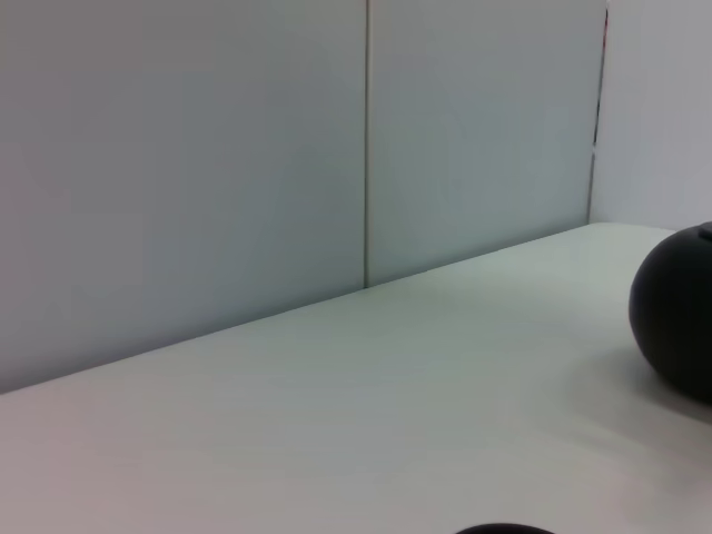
The depth of the surface at (475, 388) minus the depth of the surface at (316, 463) comes out to 7.5 cm.
The range from the camera to the surface at (426, 375) is 40.3 cm.
As for the surface at (330, 424) and the surface at (416, 82), the farther away is the surface at (416, 82).
The surface at (365, 42) lies at roughly 52.8 cm from the camera.
The distance from the camera to the surface at (343, 457) comes out to 31.4 cm.
The surface at (475, 388) and the surface at (330, 424) sit about 9.1 cm from each other.
